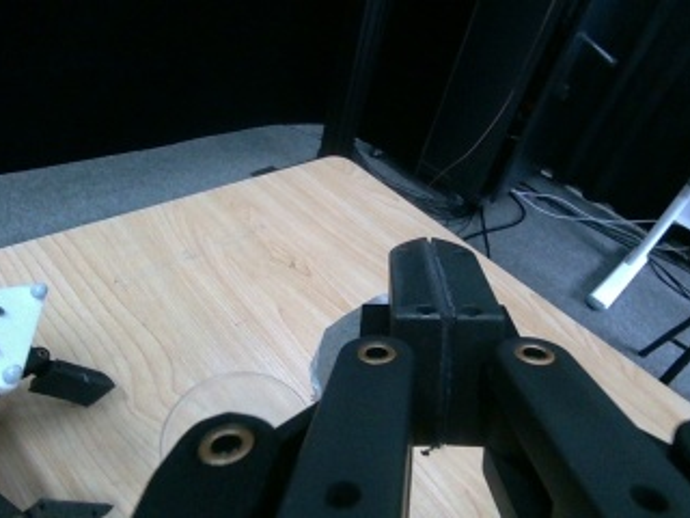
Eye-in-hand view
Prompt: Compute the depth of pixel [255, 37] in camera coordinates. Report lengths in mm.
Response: approximately 1527 millimetres

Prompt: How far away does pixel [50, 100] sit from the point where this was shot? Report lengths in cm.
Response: approximately 123.9 centimetres

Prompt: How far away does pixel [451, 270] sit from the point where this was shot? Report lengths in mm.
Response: approximately 98 millimetres

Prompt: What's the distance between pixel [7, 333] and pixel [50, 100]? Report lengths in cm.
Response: approximately 126.4 centimetres

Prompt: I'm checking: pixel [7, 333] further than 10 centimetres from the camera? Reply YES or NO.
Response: YES

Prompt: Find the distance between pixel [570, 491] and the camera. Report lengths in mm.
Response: approximately 48 millimetres

